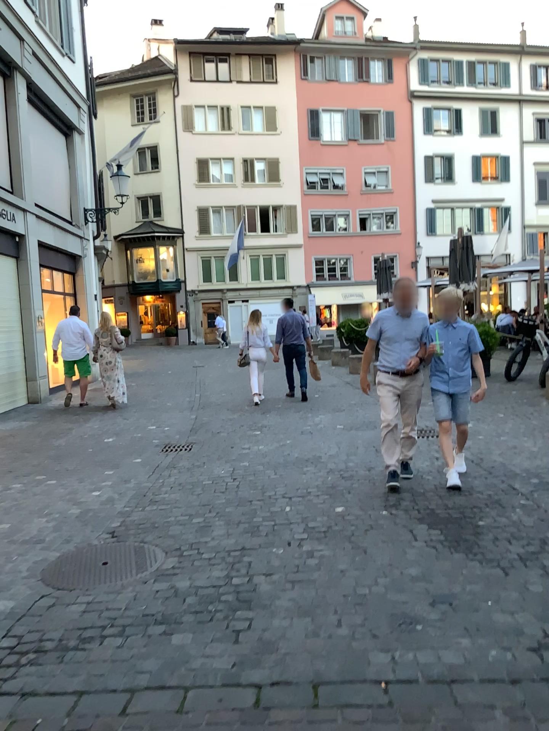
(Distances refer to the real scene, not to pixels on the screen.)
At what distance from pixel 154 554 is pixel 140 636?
3.30 feet

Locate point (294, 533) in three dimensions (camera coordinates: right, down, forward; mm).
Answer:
(135, 1123, 3863)

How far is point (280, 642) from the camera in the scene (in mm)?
2553

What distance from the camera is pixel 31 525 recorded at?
4352mm

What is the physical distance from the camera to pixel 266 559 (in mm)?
3473

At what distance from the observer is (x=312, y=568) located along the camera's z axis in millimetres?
3301

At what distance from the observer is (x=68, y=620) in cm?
293

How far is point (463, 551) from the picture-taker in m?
3.45

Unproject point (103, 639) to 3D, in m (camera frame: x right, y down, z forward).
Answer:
(-0.76, 1.26, 2.71)

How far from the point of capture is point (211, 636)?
8.68 feet

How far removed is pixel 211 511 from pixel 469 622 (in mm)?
2251

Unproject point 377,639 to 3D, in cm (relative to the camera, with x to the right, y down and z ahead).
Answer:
(43, 118, 253)

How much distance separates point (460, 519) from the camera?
3982 millimetres

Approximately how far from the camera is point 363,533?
3.79m
